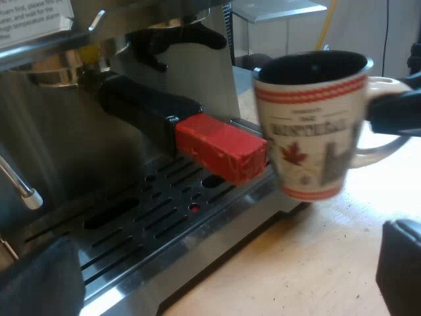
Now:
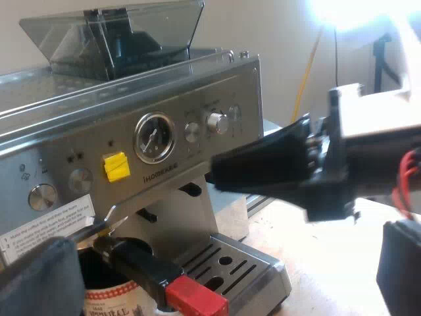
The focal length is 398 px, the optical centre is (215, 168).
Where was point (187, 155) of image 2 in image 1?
out of view
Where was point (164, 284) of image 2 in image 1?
[172, 119]
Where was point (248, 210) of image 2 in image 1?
hidden
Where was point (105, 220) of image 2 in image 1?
[90, 30]
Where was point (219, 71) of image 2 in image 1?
out of view
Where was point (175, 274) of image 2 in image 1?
[190, 110]
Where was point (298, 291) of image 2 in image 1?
hidden
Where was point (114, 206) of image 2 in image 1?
[103, 11]
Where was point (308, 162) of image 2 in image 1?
out of view
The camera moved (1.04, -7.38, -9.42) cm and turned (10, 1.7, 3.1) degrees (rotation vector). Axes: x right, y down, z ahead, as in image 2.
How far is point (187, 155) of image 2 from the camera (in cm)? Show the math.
In image 1: out of view, so can't triangulate
Depth ≈ 37.4 cm
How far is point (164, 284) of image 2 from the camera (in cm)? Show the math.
In image 1: (172, 119)
Lens distortion: small
With the camera's turn undone = (172, 119) rotated by (-10, -1.7, -3.1) degrees = (160, 191)
Parallax in y = 191 - 284 = -93 px
Pixels from centre = 191 - 168 = 23 px
Depth = (focal length × move down - pixels from centre × move ahead) / parallax = (398 × (-7.38) - 23 × (-9.42)) / (-93) = (-2937.24 - (-216.66)) / (-93) = -2720.58 / (-93) = 29.3 cm
